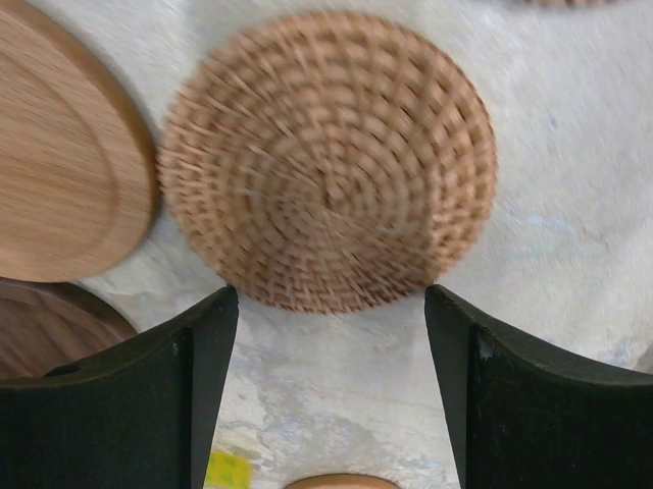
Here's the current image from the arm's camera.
Input: Would you say the woven coaster located at [328, 157] is less than 100mm from the gripper's fingertips?
[A] Yes [B] No
Output: [A] Yes
Input: Relative to the gripper, is the light wooden coaster located at [78, 182] on the left?
[A] Yes [B] No
Output: [A] Yes
Input: What's the forward offset of the light wooden coaster located at [78, 182] from the fingertips along the tool axis? Roughly is fine.
Output: 6mm
